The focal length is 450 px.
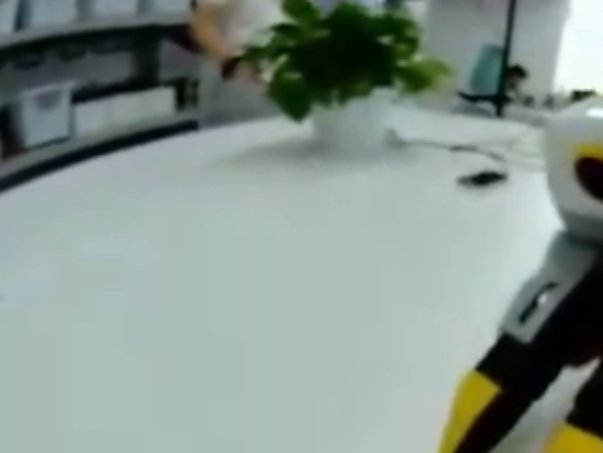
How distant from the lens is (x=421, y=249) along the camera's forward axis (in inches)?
15.60

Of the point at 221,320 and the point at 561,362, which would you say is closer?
the point at 561,362

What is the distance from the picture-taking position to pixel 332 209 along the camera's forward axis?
516 millimetres

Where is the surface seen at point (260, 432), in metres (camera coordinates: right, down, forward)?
(-0.023, 0.094, 0.198)

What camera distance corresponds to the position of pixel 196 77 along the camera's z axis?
2.927 meters

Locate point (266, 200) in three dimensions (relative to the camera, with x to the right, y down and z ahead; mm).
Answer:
(-44, -32, 564)

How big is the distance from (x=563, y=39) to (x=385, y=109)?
4.716m

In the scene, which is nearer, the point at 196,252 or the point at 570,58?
the point at 196,252

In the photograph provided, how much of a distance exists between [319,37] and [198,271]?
1.685ft

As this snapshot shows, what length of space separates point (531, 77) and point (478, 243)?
5044 mm

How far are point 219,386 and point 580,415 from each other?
18.0 centimetres

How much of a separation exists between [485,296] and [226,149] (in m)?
0.743

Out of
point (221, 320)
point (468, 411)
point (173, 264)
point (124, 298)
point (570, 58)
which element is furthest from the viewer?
point (570, 58)

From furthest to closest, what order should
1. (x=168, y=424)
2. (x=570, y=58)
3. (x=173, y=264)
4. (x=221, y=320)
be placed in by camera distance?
(x=570, y=58) > (x=173, y=264) > (x=221, y=320) > (x=168, y=424)

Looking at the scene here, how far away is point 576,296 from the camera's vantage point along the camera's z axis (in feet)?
0.548

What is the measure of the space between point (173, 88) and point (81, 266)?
2.525m

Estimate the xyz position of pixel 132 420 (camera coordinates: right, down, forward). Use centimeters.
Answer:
(-9.4, 9.1, 21.1)

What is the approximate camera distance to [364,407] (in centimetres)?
20.9

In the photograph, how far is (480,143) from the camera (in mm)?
1018

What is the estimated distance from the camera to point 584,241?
17.9 cm

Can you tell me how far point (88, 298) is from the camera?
1.133 feet

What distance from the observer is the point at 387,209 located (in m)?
0.514

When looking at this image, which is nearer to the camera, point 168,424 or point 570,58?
point 168,424
